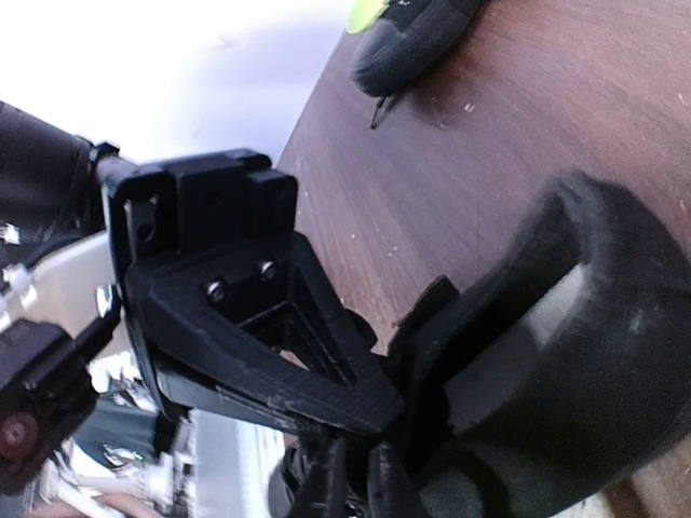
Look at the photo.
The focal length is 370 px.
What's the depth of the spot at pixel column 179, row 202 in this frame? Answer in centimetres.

10.6

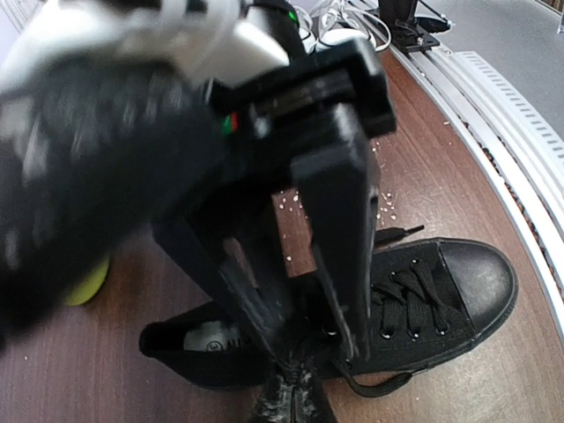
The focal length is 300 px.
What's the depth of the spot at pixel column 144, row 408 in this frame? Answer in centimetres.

20.0

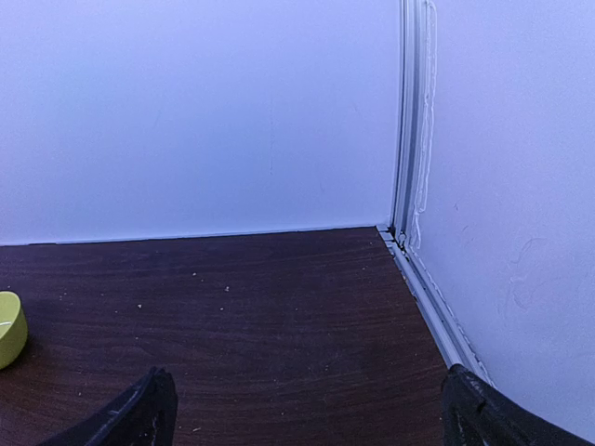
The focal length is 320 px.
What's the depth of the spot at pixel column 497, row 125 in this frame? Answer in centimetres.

26.9

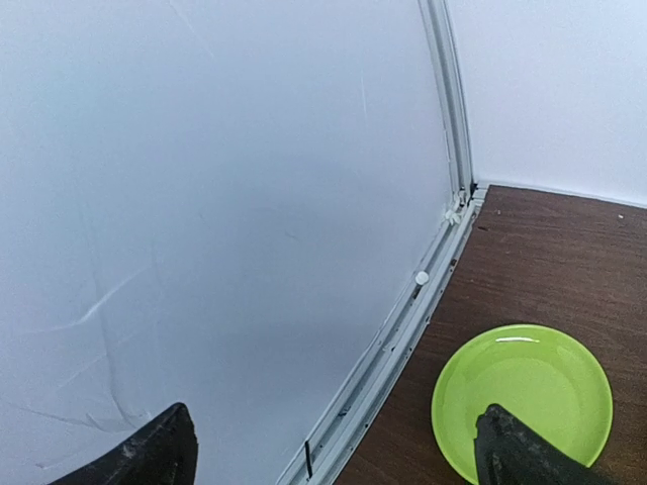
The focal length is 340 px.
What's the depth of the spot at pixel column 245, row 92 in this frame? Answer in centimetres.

19.0

